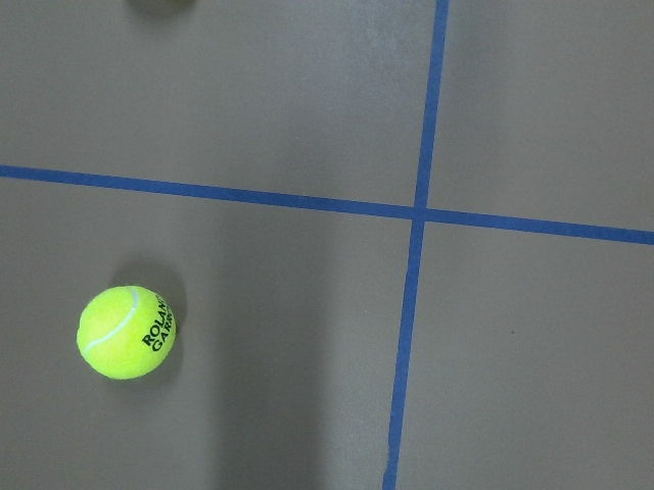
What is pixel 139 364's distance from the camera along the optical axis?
33.4 centimetres

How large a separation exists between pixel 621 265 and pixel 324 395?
0.832 ft

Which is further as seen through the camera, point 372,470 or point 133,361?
point 372,470

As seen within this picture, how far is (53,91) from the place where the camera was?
40.1cm

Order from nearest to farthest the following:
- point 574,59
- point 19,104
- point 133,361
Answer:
point 133,361 → point 574,59 → point 19,104

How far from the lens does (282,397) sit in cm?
38.2

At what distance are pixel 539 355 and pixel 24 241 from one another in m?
0.434

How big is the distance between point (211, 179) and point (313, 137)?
9.1 cm

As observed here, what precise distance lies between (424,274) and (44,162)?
1.091 ft

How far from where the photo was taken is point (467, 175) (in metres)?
0.374

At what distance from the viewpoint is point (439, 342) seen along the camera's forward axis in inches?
14.70

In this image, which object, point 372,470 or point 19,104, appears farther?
point 19,104

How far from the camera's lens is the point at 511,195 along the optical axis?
0.371 m

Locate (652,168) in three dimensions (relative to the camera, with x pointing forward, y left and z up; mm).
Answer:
(363, -252, 58)

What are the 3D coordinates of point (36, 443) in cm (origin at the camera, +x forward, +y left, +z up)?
(39.6, 24.6, -17.0)

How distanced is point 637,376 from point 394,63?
30.9 cm

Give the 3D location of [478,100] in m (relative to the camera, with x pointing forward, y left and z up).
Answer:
(0.374, -0.120, 0.113)

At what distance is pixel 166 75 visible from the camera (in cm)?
39.4

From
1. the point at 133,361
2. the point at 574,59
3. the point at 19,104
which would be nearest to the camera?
the point at 133,361

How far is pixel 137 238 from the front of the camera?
1.289 feet

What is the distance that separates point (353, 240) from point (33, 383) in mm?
296

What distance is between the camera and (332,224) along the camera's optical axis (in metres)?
0.381

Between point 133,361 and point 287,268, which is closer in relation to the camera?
point 133,361
